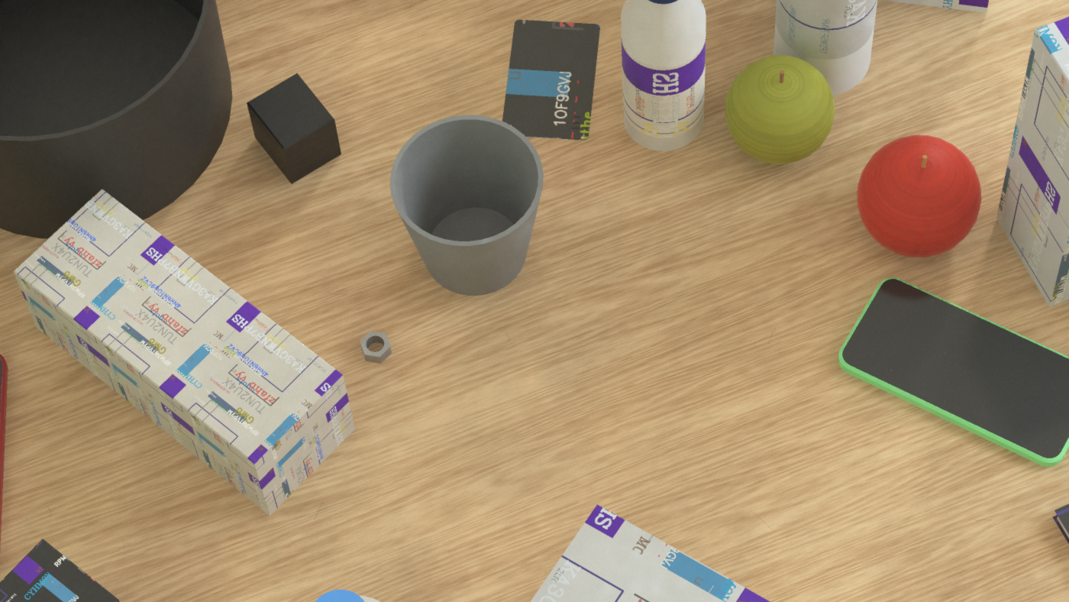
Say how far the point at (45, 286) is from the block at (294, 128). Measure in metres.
0.18m.
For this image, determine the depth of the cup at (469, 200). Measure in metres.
1.65m.
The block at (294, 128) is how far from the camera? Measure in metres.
1.64m.
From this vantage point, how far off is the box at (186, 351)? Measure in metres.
1.54m.
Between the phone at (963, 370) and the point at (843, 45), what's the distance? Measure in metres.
0.21m.
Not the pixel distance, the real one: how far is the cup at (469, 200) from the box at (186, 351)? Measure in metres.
0.21m.
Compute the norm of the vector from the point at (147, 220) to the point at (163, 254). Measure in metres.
0.10m.
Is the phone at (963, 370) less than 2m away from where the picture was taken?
Yes.
